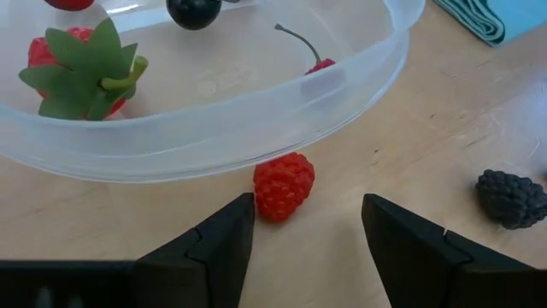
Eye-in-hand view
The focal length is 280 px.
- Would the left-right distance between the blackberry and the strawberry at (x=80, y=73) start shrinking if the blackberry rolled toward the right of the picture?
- no
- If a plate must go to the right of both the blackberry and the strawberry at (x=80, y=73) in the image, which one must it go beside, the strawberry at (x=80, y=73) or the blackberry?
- the blackberry
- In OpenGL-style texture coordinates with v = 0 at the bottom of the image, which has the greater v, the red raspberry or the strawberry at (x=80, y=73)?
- the strawberry
